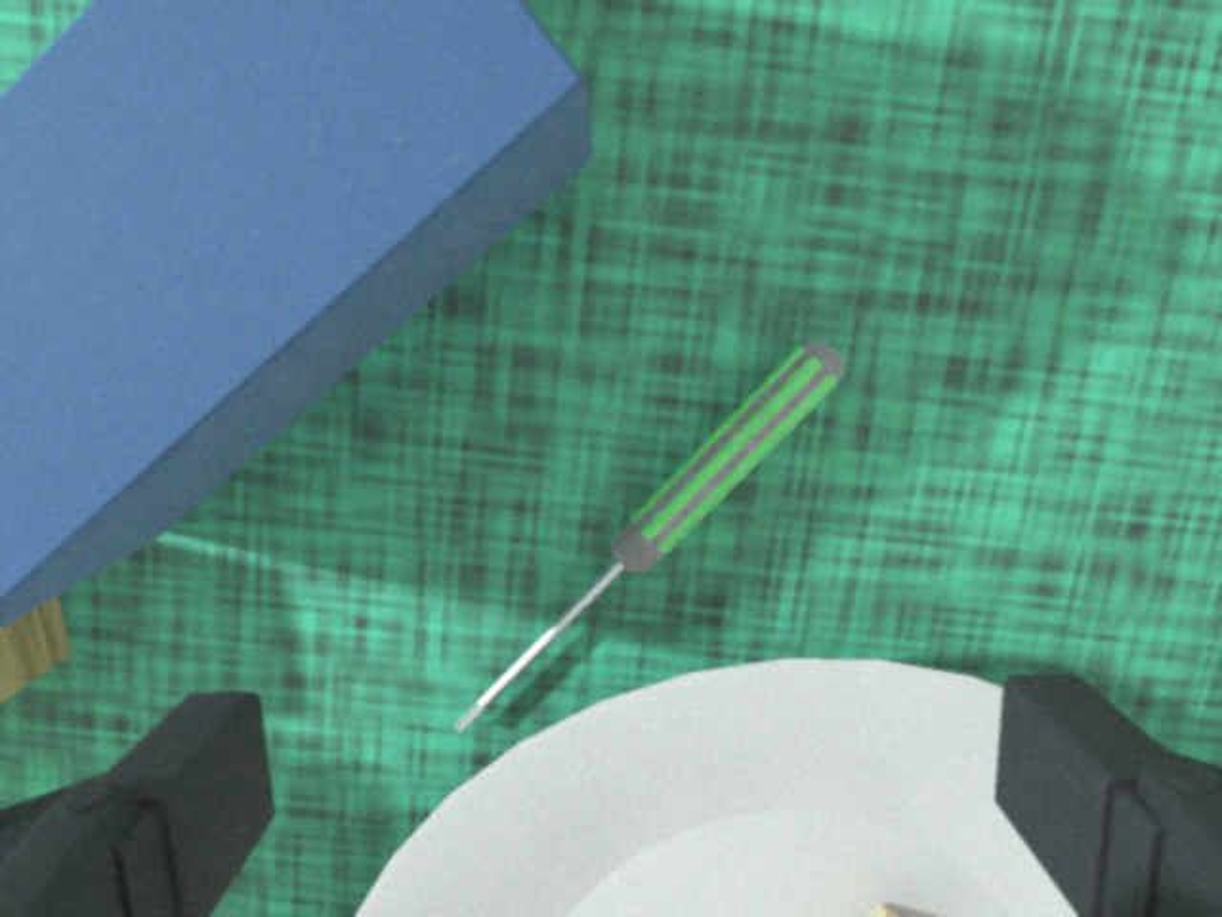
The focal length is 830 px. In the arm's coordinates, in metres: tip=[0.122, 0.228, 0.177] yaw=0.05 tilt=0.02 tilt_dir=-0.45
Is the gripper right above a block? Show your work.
Block: pixel (237, 235)
Spot straight below the gripper: (618, 507)
Error right in the picture ~ -0.057 m
Error up in the picture ~ 0.067 m
Picture right, in the arm's axes = (cos(yaw), sin(yaw)) = (cos(0.05), sin(0.05)) = (0.999, 0.050)
Picture up, in the arm's axes = (-sin(yaw), cos(yaw)) = (-0.050, 0.999)
Move = error right * picture right + error up * picture up = -0.057 * (0.999, 0.050) + 0.067 * (-0.050, 0.999) = (-0.060, 0.064) m
New position = tip + move = (0.122, 0.228) + (-0.060, 0.064) = (0.062, 0.292) m
Distance to move = sqrt((-0.060)**2 + 0.064**2) = 0.088 m
Lined up (within 0.02 m)? 0.088 >= 0.02, so no
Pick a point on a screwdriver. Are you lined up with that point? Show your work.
Screwdriver: pixel (699, 486)
Spot straight below the gripper: (618, 507)
Error right in the picture ~ 0.019 m
Error up in the picture ~ 0.008 m
Picture right, in the arm's axes = (cos(yaw), sin(yaw)) = (cos(0.05), sin(0.05)) = (0.999, 0.050)
Picture up, in the arm's axes = (-sin(yaw), cos(yaw)) = (-0.050, 0.999)
Move = error right * picture right + error up * picture up = 0.019 * (0.999, 0.050) + 0.008 * (-0.050, 0.999) = (0.019, 0.009) m
New position = tip + move = (0.122, 0.228) + (0.019, 0.009) = (0.141, 0.237) m
Distance to move = sqrt(0.019**2 + 0.009**2) = 0.021 m
Lined up (within 0.02 m)? 0.021 >= 0.02, so no
